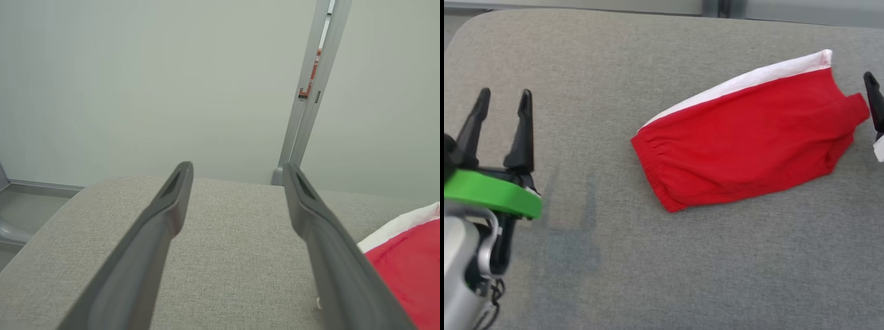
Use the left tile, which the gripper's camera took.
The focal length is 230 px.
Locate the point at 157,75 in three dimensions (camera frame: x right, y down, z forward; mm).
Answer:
(-173, -248, 613)

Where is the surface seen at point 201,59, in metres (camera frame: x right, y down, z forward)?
(-0.049, -0.280, 0.583)

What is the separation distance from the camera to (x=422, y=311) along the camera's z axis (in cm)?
22.0

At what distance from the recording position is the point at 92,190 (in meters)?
0.410

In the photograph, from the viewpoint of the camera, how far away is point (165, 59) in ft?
1.932

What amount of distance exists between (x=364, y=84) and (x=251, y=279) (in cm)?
59.4

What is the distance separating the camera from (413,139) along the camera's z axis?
0.644m

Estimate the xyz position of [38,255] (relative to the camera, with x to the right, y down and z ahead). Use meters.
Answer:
(-0.231, 0.116, 0.289)

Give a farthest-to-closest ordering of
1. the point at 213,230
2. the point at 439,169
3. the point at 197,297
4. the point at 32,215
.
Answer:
the point at 32,215, the point at 439,169, the point at 213,230, the point at 197,297

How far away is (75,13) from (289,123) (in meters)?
0.636

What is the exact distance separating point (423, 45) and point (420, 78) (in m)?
0.086

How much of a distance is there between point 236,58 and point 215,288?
531 mm

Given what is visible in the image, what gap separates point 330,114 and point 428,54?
28.3 centimetres

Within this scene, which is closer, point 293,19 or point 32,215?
point 293,19

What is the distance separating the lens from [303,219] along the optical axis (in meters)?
0.081

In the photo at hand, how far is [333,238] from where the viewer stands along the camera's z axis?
67mm

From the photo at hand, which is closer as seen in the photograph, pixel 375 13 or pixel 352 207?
pixel 352 207

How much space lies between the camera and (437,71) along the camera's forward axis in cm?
54.2

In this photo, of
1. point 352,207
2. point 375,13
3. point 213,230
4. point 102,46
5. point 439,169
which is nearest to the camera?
point 213,230

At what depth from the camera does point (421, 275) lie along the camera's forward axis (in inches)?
10.01

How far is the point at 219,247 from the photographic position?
11.79 inches

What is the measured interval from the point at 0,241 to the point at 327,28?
1.041 m

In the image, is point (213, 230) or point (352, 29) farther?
point (352, 29)
